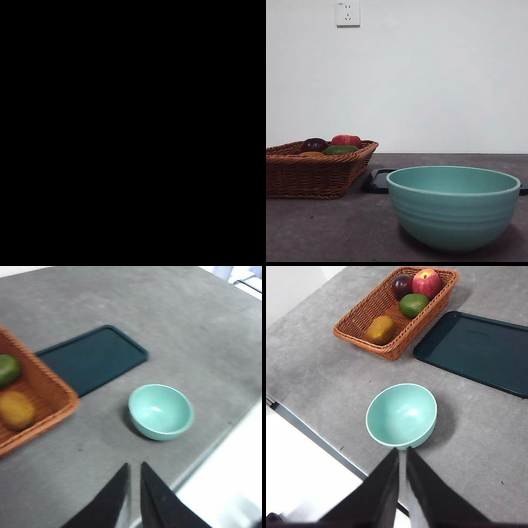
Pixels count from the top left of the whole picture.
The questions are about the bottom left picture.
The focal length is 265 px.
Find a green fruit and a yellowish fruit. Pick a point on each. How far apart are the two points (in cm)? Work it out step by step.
Green fruit: at (0, 370), depth ≈ 48.5 cm
Yellowish fruit: at (16, 410), depth ≈ 43.6 cm
Offset in the image plane ≈ 8.8 cm
Depth offset = 48.5 - 43.6 = 4.9 cm
Straight-line distance = sqrt(offset in the image plane^2 + depth offset^2) = sqrt(8.8^2 + 4.9^2) = 10.1 cm
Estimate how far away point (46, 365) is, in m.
0.593
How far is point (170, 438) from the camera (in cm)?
49.3
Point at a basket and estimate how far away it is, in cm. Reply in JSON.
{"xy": [56, 397], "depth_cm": 48.5}
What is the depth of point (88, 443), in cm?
48.2
